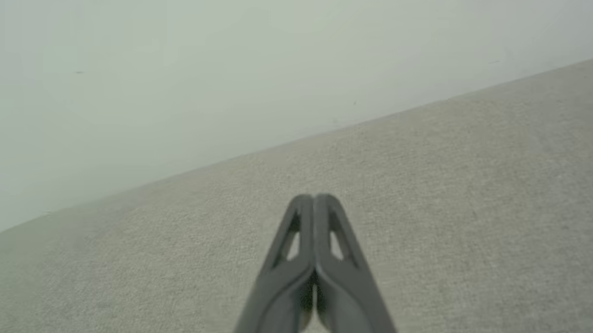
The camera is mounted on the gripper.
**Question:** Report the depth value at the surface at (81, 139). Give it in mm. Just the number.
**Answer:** 781

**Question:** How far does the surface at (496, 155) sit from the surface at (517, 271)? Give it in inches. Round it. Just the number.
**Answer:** 5

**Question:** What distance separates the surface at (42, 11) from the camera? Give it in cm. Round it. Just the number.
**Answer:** 67

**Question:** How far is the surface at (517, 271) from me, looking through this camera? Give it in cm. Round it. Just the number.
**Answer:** 22

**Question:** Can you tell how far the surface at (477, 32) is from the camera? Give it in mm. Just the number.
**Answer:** 576

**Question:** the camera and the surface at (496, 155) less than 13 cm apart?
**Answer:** no

